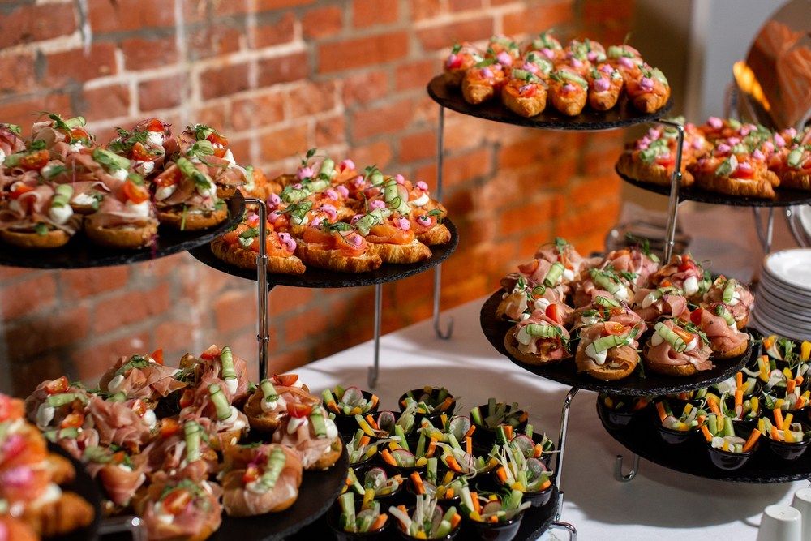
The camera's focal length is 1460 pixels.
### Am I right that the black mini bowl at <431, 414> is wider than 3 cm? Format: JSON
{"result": true}

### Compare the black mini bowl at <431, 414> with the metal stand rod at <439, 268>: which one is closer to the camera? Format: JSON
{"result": "black mini bowl"}

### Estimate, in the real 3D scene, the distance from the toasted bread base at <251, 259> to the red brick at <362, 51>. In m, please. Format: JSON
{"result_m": 0.896}

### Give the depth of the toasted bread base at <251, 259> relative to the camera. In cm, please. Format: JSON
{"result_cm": 164.0}

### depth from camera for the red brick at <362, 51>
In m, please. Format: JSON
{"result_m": 2.456}

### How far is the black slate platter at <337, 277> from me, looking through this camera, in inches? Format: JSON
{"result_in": 64.1}

